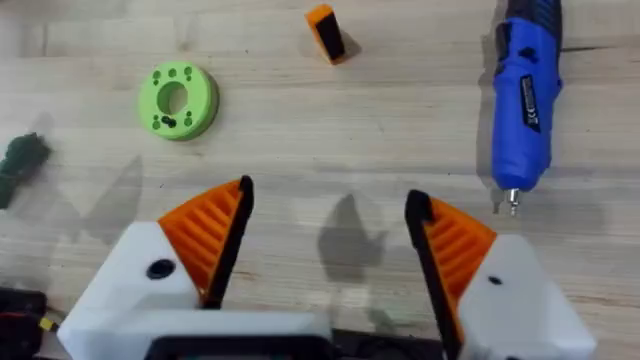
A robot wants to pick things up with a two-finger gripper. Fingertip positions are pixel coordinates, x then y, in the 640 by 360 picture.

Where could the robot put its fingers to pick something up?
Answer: [[134, 118], [184, 96]]

